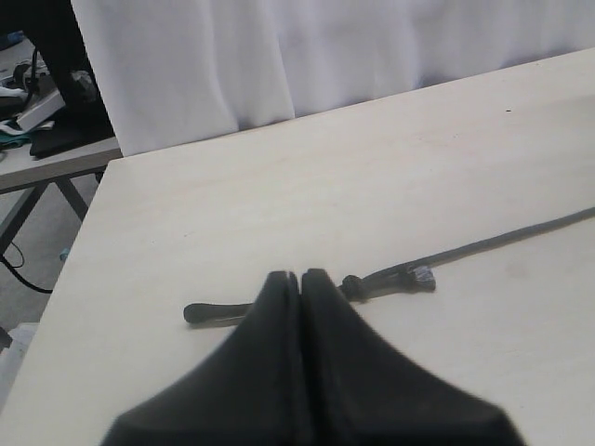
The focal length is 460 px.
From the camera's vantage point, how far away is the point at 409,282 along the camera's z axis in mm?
369

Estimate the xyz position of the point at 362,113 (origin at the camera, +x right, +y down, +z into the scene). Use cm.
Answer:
(9.5, -12.7, 65.5)

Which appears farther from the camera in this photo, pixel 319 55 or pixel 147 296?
pixel 319 55

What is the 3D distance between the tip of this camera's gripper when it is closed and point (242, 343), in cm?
4.2

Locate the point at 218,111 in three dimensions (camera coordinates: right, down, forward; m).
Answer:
(-0.112, -0.133, 0.667)

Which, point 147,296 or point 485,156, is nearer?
point 147,296

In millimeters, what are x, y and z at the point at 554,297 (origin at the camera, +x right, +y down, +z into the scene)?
(185, 68, 331)

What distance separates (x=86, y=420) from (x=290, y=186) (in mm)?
303

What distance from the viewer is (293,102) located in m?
0.675

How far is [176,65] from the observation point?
0.626 metres

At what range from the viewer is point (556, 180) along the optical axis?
0.440 m

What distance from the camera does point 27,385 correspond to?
35.8 cm

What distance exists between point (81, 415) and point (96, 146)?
53.3cm

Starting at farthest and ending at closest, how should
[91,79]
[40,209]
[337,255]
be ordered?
[40,209], [91,79], [337,255]

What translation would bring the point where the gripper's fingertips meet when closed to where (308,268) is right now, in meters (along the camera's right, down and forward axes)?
(0.009, 0.027, 0.286)

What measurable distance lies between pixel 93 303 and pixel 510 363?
349 mm

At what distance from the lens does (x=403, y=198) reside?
0.465 metres

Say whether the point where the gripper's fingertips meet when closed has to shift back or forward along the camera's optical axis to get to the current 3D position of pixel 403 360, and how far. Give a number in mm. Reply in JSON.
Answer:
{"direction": "back", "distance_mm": 46}

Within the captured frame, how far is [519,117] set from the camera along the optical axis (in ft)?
1.821

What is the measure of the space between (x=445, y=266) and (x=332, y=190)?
16.6 centimetres

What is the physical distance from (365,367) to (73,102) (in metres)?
0.854

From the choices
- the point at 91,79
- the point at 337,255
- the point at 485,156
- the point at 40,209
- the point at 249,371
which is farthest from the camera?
the point at 40,209

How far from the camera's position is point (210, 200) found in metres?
0.538

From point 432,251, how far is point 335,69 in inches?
14.07

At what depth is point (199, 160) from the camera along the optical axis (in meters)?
0.634

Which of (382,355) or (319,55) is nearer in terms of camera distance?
(382,355)

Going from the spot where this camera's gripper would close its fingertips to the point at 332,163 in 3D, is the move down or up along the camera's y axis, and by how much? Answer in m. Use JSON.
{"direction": "up", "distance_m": 0.080}
